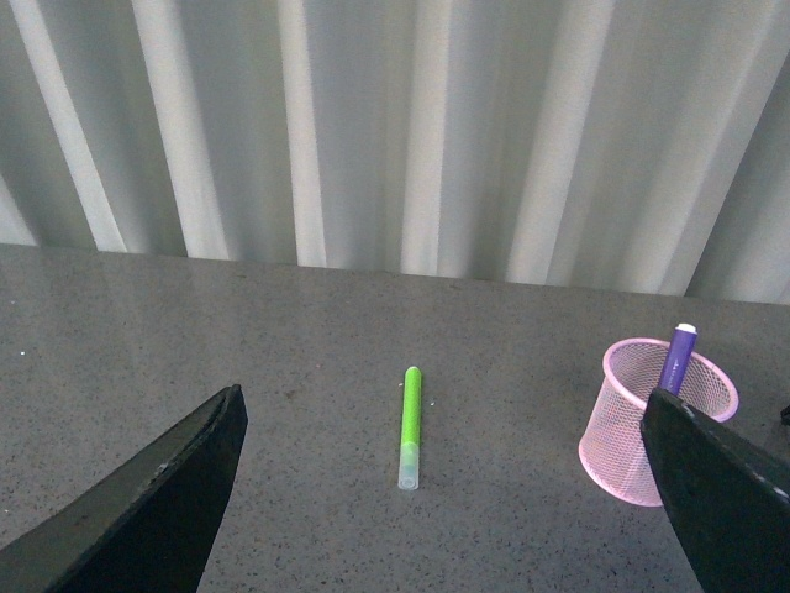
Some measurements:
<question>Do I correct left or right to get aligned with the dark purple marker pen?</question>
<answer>Right.</answer>
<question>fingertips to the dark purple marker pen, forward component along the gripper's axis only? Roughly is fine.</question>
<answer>23 cm.</answer>
